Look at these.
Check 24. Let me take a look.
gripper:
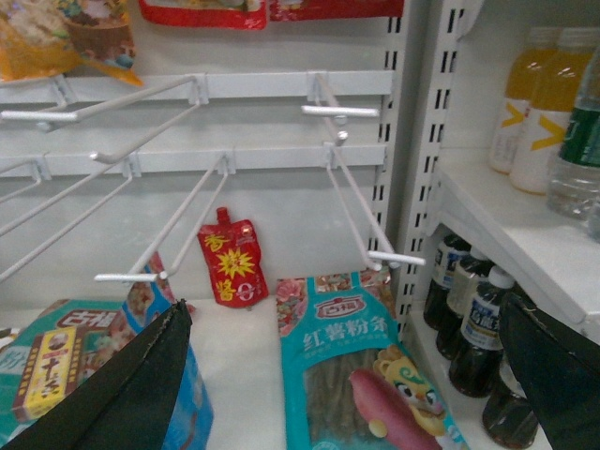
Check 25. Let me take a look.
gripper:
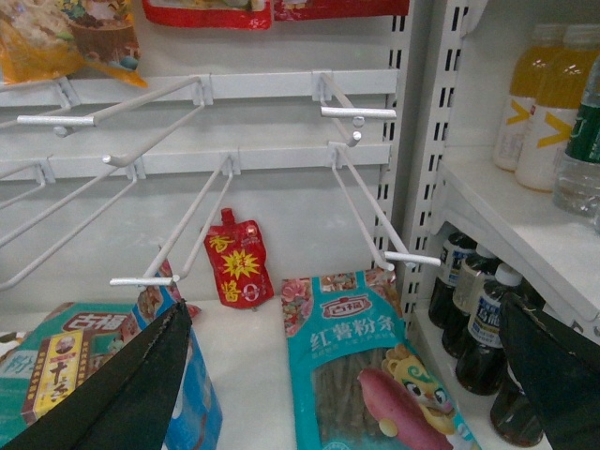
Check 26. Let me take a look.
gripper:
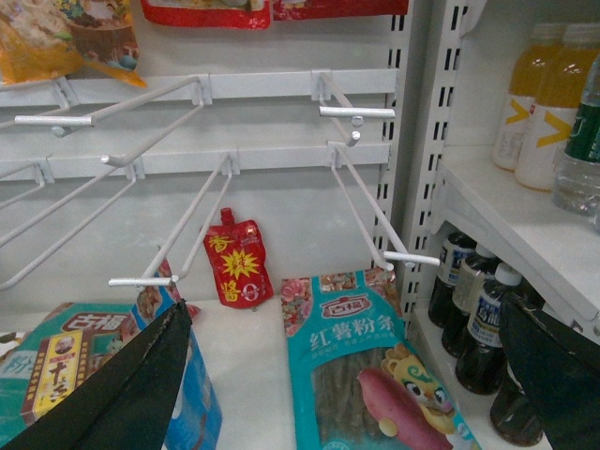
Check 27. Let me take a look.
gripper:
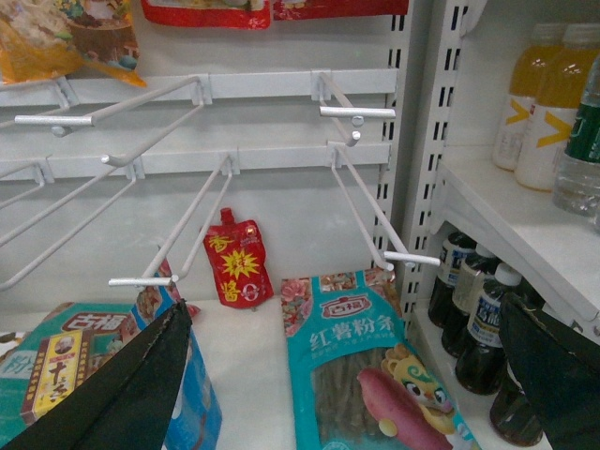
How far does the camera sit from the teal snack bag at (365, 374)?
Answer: ~47.0 centimetres
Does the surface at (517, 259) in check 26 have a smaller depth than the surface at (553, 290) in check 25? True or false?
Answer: false
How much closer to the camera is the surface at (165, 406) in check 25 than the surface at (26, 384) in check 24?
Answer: 35.2 centimetres
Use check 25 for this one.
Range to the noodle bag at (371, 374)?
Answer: ~47.0 centimetres
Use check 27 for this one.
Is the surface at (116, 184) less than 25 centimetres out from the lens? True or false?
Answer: false
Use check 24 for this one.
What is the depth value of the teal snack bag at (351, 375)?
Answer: ~47.2 centimetres
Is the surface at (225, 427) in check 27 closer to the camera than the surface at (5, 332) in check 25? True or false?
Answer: true
